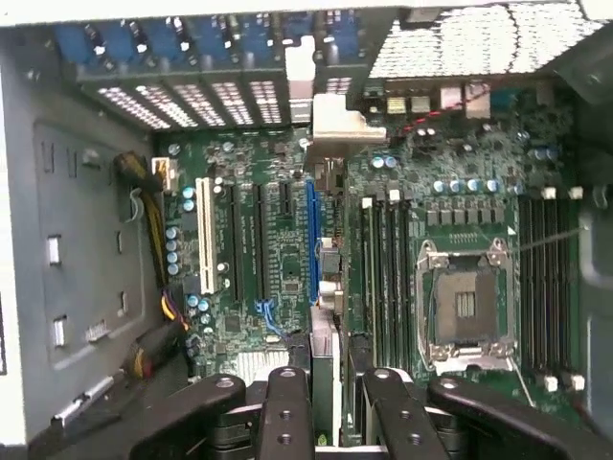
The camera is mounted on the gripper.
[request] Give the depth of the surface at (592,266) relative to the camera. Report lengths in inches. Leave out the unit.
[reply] 11.3
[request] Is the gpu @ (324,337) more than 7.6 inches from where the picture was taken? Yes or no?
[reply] No.
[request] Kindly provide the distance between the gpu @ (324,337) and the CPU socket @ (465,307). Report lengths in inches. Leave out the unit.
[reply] 7.6
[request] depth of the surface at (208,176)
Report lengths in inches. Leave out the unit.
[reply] 11.5
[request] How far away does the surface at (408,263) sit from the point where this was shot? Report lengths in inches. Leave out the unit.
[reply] 11.4
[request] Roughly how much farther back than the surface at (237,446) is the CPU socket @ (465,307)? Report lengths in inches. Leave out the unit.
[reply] 7.8
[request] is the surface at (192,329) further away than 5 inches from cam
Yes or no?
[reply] Yes.
